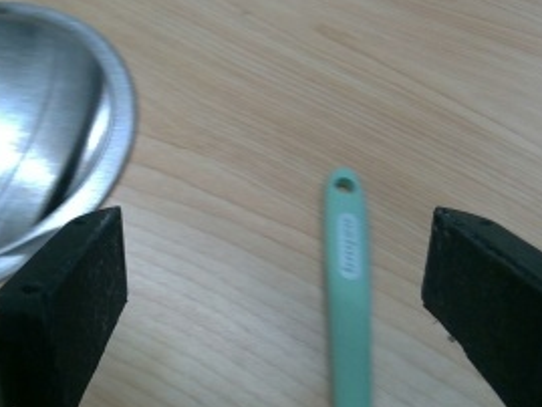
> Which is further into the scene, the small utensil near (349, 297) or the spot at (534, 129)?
the spot at (534, 129)
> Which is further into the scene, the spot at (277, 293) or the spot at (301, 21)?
the spot at (301, 21)
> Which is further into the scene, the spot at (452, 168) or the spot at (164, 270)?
the spot at (452, 168)
